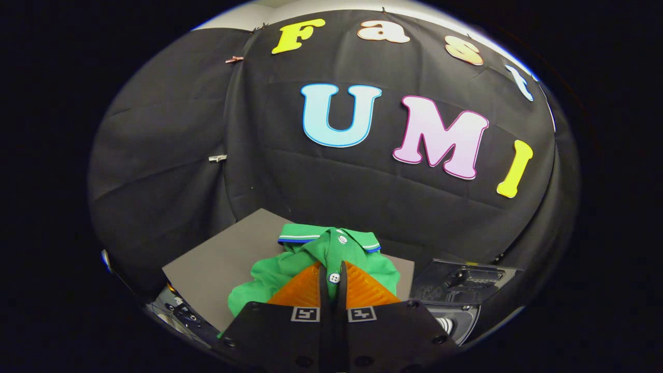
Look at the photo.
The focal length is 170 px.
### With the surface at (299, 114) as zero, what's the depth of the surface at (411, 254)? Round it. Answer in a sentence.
How much farther the surface at (411, 254) is than the surface at (299, 114) from the camera: 0.11 m.

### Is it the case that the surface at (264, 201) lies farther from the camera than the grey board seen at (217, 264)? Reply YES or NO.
YES

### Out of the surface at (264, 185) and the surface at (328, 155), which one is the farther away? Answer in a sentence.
Comparing the surface at (328, 155) and the surface at (264, 185), the more distant object is the surface at (264, 185).

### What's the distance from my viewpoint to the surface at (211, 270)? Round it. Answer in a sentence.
The camera is separated from the surface at (211, 270) by 0.20 m.

